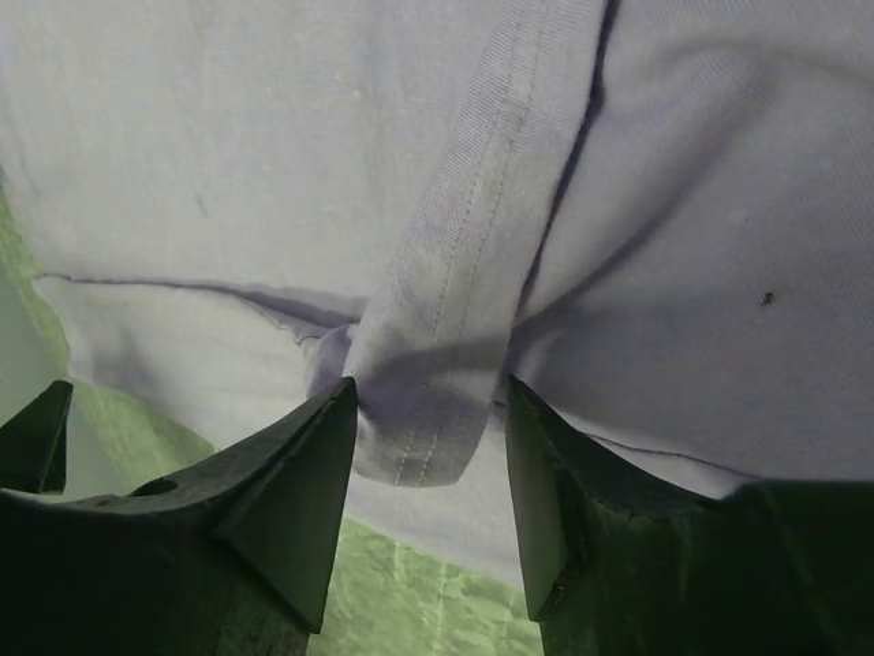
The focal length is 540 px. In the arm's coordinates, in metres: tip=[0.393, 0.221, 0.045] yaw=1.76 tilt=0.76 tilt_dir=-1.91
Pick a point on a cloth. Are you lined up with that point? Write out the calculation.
Cloth: pixel (605, 201)
Where the gripper would land if lowered vertically: (428, 391)
Error right in the picture: about 0.030 m
Error up in the picture: about 0.052 m
Picture right, in the arm's axes = (cos(yaw), sin(yaw)) = (cos(1.76), sin(1.76)) = (-0.188, 0.982)
Picture up, in the arm's axes = (-sin(yaw), cos(yaw)) = (-0.982, -0.188)
Move = error right * picture right + error up * picture up = 0.030 * (-0.188, 0.982) + 0.052 * (-0.982, -0.188) = (-0.057, 0.020) m
Goal = tip + move = (0.393, 0.221) + (-0.057, 0.020) = (0.336, 0.241) m
Distance to move = sqrt((-0.057)^2 + 0.020^2) = 0.060 m
Lined up (within 0.02 m)? 0.060 >= 0.02, so no
